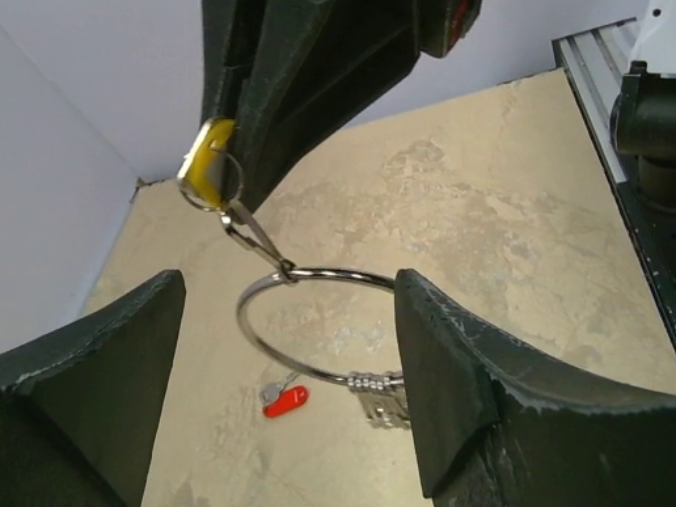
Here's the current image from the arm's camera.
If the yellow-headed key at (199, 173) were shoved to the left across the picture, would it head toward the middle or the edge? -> the edge
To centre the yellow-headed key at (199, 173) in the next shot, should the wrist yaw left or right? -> left
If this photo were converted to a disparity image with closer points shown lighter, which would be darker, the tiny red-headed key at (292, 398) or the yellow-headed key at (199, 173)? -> the tiny red-headed key
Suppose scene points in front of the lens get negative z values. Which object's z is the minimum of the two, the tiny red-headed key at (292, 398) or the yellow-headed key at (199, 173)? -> the tiny red-headed key
